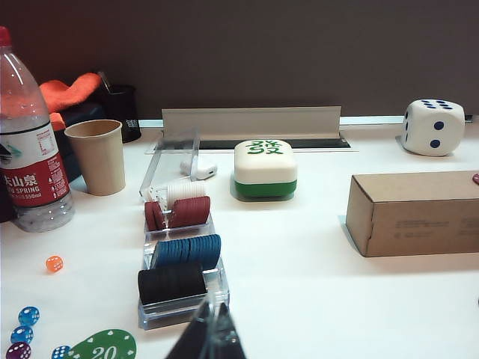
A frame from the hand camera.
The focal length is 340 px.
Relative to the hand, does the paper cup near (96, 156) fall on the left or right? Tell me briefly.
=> Hmm, left.
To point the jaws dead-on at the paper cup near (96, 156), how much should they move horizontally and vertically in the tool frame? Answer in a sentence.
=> Move the gripper 20 centimetres to the left and 12 centimetres down.
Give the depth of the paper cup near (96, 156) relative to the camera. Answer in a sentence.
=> The depth is 46 centimetres.
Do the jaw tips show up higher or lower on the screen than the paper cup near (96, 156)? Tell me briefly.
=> In the 2D image, the jaw tips appear lower than the paper cup near (96, 156).
